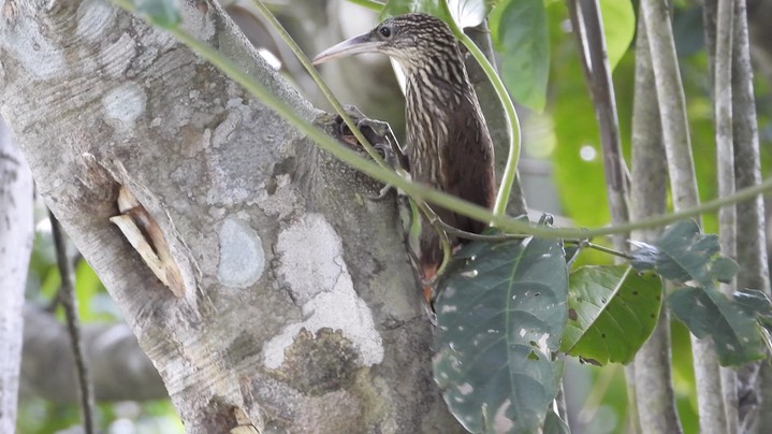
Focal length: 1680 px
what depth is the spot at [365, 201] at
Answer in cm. 89.8 centimetres
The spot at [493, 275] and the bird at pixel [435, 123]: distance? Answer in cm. 31.0 centimetres
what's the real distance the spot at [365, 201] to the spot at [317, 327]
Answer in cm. 7.9 centimetres
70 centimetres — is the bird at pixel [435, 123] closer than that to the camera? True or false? false
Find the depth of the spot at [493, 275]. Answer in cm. 89.7 centimetres
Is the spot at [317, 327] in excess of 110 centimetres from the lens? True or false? false
